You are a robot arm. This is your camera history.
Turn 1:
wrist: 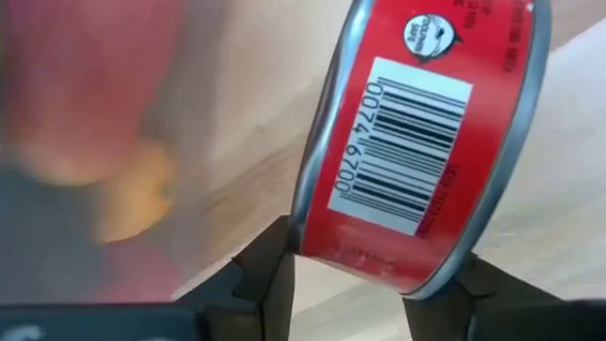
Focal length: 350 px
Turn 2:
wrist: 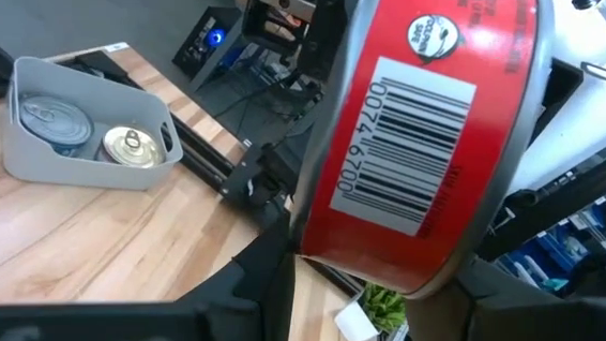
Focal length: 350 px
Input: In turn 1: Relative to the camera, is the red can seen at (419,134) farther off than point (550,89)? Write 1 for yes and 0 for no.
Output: 0
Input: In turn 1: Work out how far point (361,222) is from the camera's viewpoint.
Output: 2.5 in
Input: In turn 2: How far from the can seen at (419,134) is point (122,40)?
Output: 105.0 in
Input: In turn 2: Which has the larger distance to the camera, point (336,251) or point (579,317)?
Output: point (336,251)
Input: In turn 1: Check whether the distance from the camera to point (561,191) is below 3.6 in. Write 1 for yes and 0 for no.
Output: 0
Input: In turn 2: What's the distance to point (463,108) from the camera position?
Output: 2.2 in
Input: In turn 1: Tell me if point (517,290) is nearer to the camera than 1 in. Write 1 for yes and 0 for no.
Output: 0
